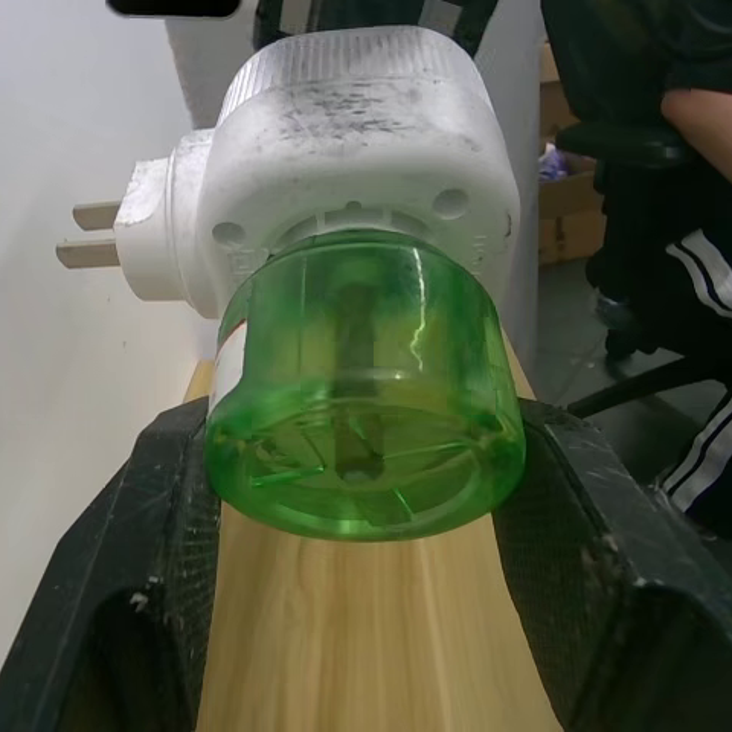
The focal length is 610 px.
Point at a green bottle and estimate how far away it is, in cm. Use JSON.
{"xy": [305, 389], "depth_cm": 6.7}
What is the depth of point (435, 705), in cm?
27.7
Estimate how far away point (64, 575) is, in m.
0.06
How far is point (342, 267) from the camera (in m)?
0.07
